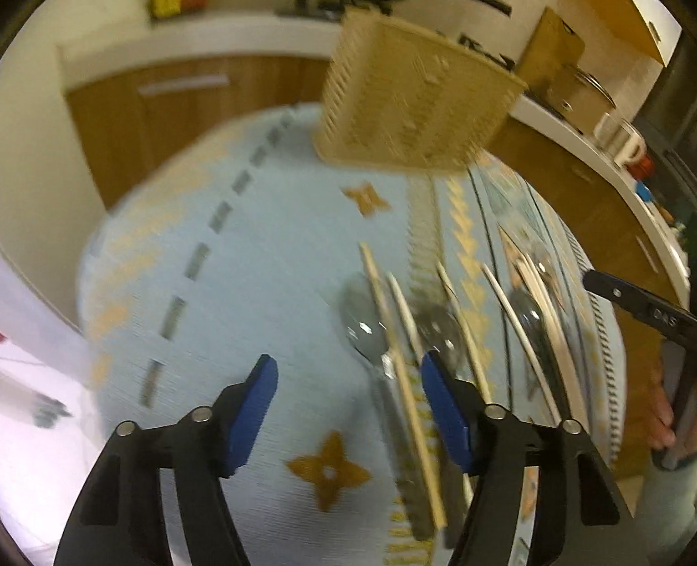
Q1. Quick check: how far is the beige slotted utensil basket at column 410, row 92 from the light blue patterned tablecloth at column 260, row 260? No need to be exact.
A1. 0.18 m.

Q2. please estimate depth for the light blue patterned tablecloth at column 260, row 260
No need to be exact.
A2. 0.18 m.

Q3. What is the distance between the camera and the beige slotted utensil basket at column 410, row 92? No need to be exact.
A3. 0.19 m.

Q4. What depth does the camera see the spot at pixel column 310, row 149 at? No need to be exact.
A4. 0.25 m.

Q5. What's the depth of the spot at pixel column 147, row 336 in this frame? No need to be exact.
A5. 0.13 m.

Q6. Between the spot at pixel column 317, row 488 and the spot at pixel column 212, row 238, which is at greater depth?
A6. The spot at pixel column 212, row 238.

